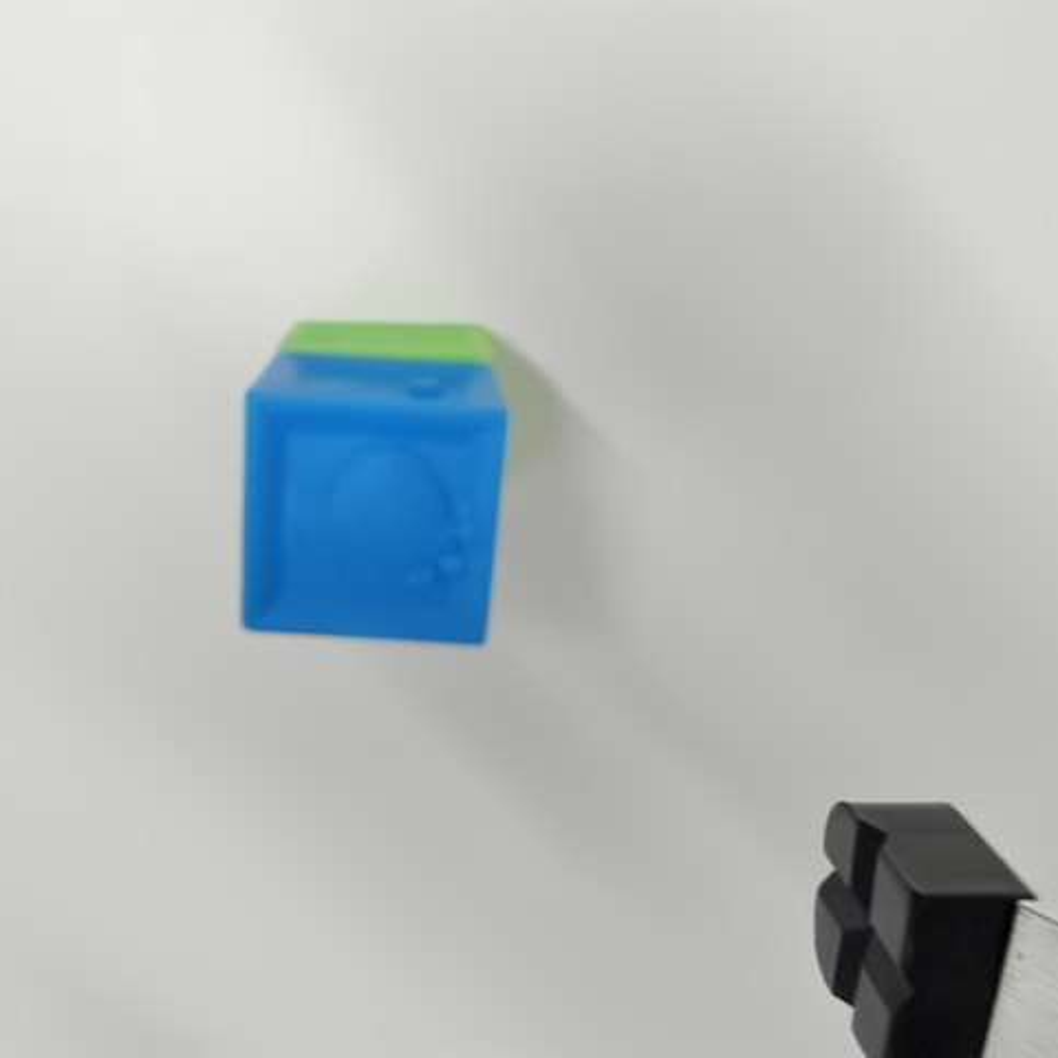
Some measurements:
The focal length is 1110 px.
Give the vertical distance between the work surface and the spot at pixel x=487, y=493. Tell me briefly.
Its height is 4.2 inches.

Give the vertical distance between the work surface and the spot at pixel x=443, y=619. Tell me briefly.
It's 4.3 inches up.

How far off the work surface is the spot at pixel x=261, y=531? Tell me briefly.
Its height is 4.2 inches.

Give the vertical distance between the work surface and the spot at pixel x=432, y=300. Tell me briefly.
Its height is 0.0 inches.

